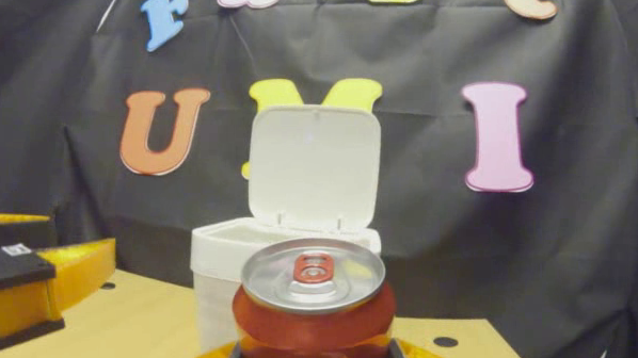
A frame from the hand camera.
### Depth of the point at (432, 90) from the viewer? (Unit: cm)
81 cm.

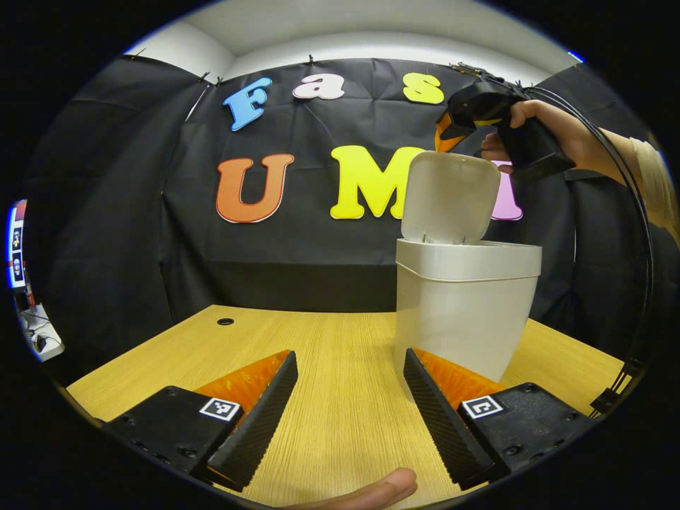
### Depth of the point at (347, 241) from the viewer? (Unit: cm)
70 cm.

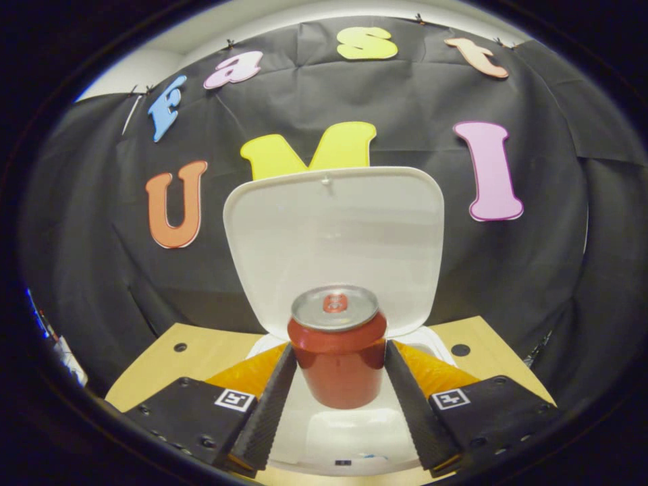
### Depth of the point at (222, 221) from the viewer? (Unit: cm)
57 cm.

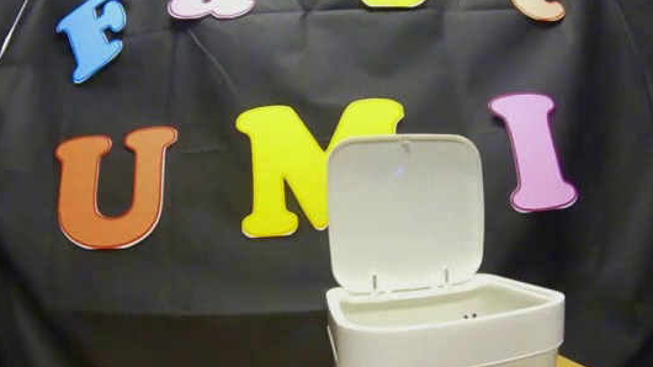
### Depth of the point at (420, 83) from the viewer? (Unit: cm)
82 cm.

